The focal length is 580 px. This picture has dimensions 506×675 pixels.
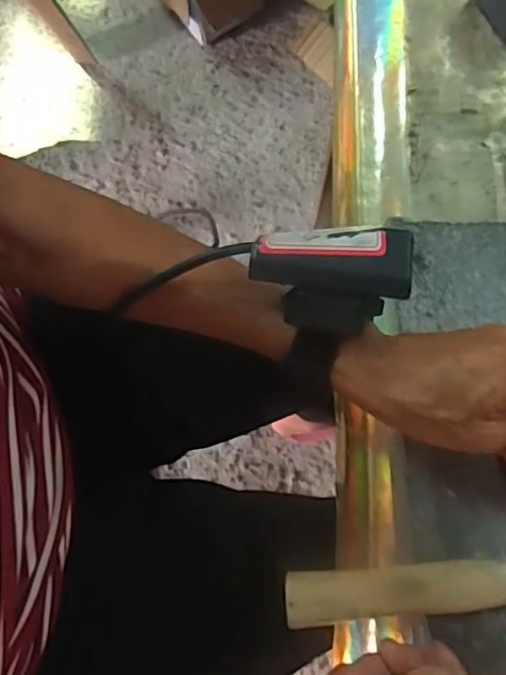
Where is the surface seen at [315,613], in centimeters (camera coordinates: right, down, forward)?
(3.4, 13.3, 31.2)

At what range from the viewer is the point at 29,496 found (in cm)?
34.0

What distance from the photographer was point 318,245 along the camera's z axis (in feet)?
0.794

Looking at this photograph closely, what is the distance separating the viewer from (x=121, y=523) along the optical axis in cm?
49.1

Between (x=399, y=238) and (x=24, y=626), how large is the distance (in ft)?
0.900

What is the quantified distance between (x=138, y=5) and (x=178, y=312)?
2.934 ft

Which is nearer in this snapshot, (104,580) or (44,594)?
(44,594)

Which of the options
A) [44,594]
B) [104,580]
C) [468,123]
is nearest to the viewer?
[44,594]

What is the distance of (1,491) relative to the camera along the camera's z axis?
0.320 metres

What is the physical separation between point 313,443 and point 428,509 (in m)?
0.597

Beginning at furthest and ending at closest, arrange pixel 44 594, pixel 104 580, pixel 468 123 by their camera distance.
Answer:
1. pixel 104 580
2. pixel 468 123
3. pixel 44 594

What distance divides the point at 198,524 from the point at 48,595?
0.528ft

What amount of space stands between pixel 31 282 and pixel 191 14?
0.759 meters

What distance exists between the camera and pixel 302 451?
92.4 cm

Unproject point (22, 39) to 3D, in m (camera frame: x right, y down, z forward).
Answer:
(-0.394, -0.522, 0.970)

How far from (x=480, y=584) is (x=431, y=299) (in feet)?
0.492

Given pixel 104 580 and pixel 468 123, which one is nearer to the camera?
pixel 468 123

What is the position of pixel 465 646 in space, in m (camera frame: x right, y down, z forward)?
(0.113, 0.156, 0.321)

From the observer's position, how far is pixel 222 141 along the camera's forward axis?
95.1 cm

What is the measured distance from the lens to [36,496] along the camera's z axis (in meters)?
0.345

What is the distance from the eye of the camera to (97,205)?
285mm

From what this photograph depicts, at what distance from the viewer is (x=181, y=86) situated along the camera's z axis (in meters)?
0.964
